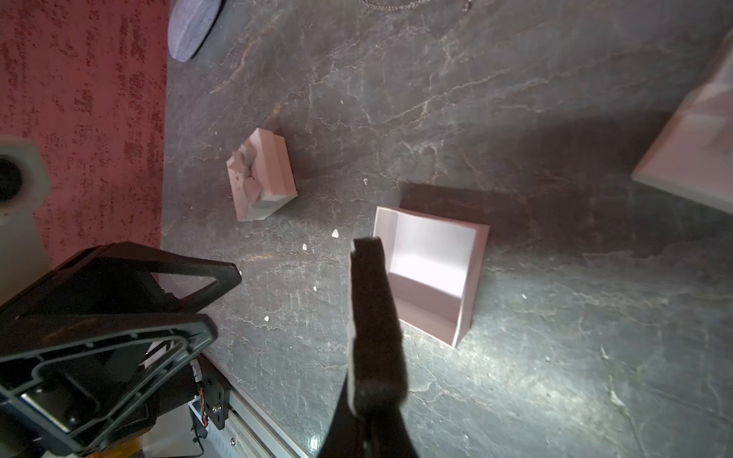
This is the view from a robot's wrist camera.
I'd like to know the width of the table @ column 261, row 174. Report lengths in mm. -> 78 millimetres wide.
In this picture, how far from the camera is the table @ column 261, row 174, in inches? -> Depth: 10.7 inches.
